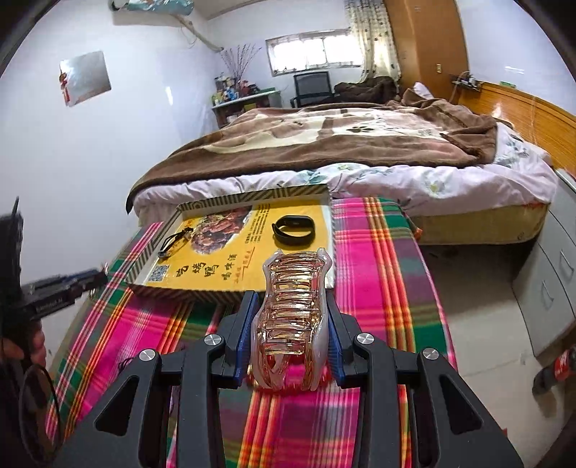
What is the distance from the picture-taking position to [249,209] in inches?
16.97

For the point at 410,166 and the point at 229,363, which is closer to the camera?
the point at 229,363

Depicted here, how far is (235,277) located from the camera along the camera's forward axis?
0.30m

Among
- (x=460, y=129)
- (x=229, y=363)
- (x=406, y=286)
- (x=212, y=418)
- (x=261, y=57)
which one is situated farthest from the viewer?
(x=261, y=57)

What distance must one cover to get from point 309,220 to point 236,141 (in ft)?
2.61

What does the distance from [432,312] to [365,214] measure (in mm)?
204

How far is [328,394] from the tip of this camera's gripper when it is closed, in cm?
11.7

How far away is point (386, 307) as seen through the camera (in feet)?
0.73

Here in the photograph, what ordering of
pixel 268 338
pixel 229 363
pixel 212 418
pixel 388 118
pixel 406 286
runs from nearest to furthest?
pixel 212 418, pixel 229 363, pixel 268 338, pixel 406 286, pixel 388 118

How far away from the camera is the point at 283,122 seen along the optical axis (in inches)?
46.12

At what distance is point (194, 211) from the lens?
0.46 m

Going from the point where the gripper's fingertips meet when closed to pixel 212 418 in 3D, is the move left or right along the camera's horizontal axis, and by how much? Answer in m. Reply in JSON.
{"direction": "left", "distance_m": 0.020}

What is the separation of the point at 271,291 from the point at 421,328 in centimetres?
18.6

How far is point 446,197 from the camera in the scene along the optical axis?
505 millimetres

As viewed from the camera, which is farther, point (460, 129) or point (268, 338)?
point (460, 129)

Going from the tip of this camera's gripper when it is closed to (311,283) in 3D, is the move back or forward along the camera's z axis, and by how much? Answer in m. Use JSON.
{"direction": "back", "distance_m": 0.022}

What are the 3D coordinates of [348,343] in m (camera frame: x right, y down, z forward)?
(0.023, 0.037, 0.073)

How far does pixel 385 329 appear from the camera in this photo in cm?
20.4

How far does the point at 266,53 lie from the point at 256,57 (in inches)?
5.31

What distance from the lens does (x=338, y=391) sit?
6.56 inches

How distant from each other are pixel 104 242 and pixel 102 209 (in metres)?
0.22

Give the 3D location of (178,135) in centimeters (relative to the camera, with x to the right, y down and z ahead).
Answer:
(-102.5, -100.8, 175.0)

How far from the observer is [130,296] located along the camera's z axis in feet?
1.01

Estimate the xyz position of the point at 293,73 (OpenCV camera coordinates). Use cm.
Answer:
(9.3, -206.4, 215.5)

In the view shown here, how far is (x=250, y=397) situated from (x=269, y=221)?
28.2cm

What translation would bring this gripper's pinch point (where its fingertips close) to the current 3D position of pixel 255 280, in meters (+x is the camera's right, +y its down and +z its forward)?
(-0.041, 0.015, 0.159)
